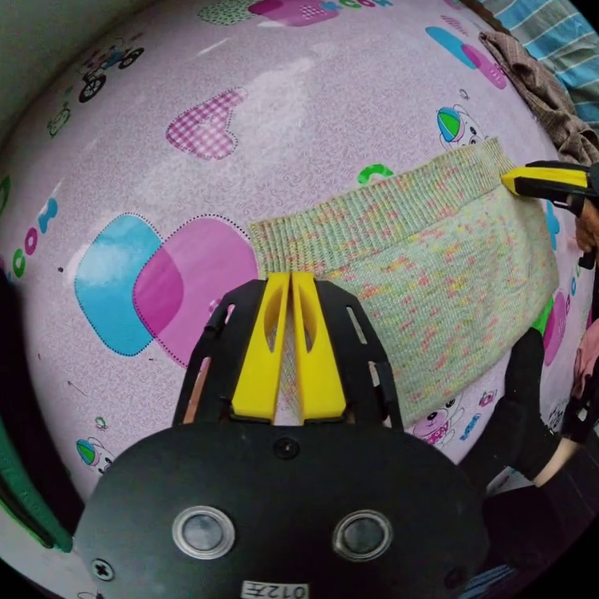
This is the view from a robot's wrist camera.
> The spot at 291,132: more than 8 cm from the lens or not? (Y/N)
Y
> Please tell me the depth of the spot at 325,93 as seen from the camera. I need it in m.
approx. 0.169 m
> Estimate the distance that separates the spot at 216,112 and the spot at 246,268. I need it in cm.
approx. 16.0 cm
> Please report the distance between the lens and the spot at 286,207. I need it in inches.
approx. 7.0 in
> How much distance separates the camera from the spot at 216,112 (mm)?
approx. 161 mm
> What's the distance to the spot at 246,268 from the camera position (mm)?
approx. 180 mm
